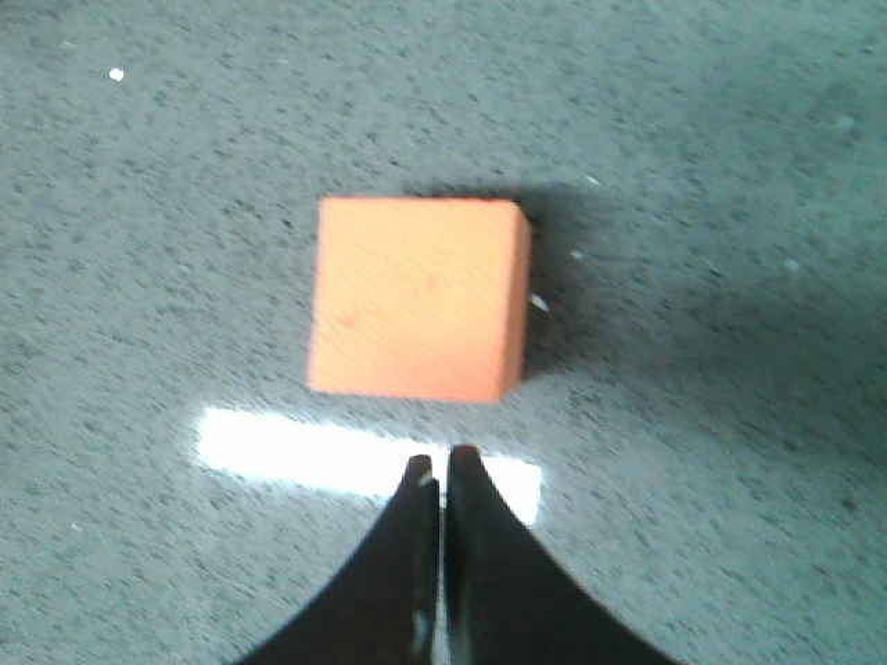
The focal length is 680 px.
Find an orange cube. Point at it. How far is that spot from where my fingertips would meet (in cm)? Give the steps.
Where the fingertips would meet: at (456, 503), depth ≈ 11.7 cm
Orange cube: at (417, 297), depth ≈ 20.1 cm
Forward = object depth − fingertip depth = 20.1 − 11.7 = 8.4 cm
Right of the fingertips ≈ -0.9 cm
Down from the fingertips ≈ -3.8 cm
Distance = √(forward² + right² + down²) = √(8.4² + (-0.9)² + (-3.8)²) = 9.3 cm
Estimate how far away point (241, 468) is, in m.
0.278
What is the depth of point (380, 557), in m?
0.080
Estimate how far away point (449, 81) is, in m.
0.265
